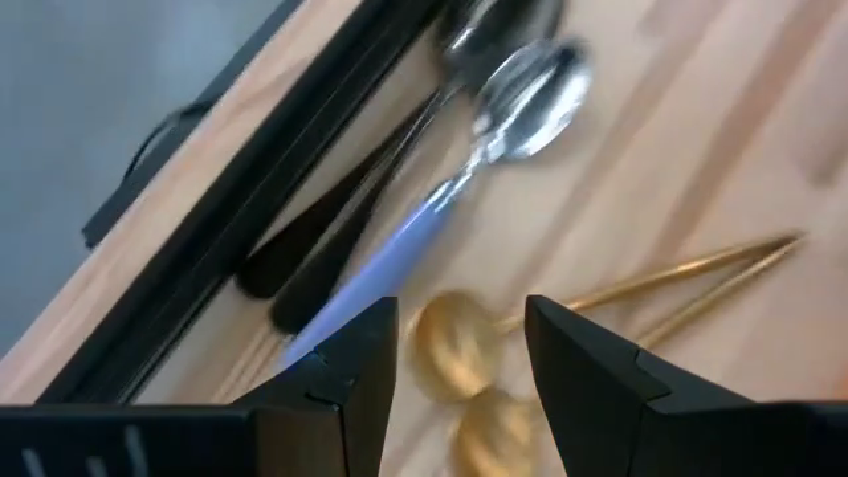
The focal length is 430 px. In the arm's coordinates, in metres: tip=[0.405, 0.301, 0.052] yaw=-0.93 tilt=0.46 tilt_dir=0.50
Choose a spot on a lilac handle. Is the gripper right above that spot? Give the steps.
Lilac handle: pixel (378, 280)
Where the gripper would land: (445, 307)
Offset right in the picture ≈ -0.024 m
Offset up in the picture ≈ 0.011 m
Picture right, in the arm's axes = (cos(yaw), sin(yaw)) = (cos(-0.93), sin(-0.93)) = (0.598, -0.802)
Picture up, in the arm's axes = (-sin(yaw), cos(yaw)) = (0.802, 0.598)
Move = offset right * picture right + offset up * picture up = -0.024 * (0.598, -0.802) + 0.011 * (0.802, 0.598) = (-0.006, 0.026) m
Goal = tip + move = (0.405, 0.301) + (-0.006, 0.026) = (0.399, 0.327) m
Distance to move = sqrt((-0.006)^2 + 0.026^2) = 0.027 m
Lined up (within 0.02 m)? 0.027 >= 0.02, so no
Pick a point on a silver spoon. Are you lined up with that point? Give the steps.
Silver spoon: pixel (534, 92)
Where the gripper would land: (445, 307)
Offset right in the picture ≈ 0.035 m
Offset up in the picture ≈ 0.081 m
Picture right, in the arm's axes = (cos(yaw), sin(yaw)) = (cos(-0.93), sin(-0.93)) = (0.598, -0.802)
Picture up, in the arm's axes = (-sin(yaw), cos(yaw)) = (0.802, 0.598)
Move = offset right * picture right + offset up * picture up = 0.035 * (0.598, -0.802) + 0.081 * (0.802, 0.598) = (0.086, 0.020) m
Goal = tip + move = (0.405, 0.301) + (0.086, 0.020) = (0.491, 0.321) m
Distance to move = sqrt(0.086^2 + 0.020^2) = 0.088 m
Lined up (within 0.02 m)? 0.088 >= 0.02, so no
